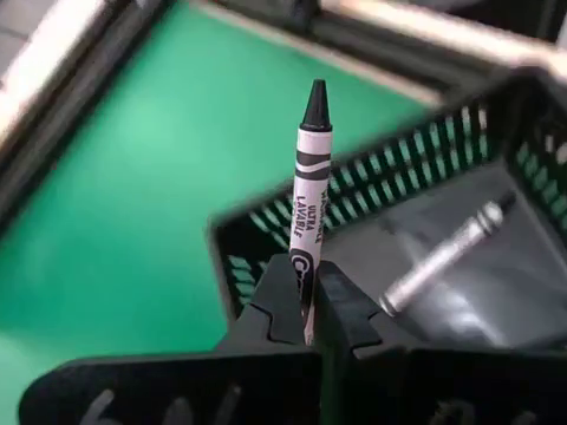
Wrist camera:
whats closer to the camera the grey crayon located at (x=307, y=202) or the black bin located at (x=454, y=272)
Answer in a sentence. The grey crayon sits closer.
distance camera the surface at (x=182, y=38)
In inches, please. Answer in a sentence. I'd estimate 12.5 in.
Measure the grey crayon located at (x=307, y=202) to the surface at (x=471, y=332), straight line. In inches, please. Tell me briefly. Approximately 4.7 in.
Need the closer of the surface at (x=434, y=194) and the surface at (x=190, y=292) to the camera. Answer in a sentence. That would be the surface at (x=434, y=194).
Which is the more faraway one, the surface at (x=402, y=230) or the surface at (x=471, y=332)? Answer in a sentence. My answer is the surface at (x=402, y=230).
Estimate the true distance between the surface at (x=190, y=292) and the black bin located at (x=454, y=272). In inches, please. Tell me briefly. About 6.0 in apart.
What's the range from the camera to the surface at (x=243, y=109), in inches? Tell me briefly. Close to 10.5 in.
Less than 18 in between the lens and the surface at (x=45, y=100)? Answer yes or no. Yes.
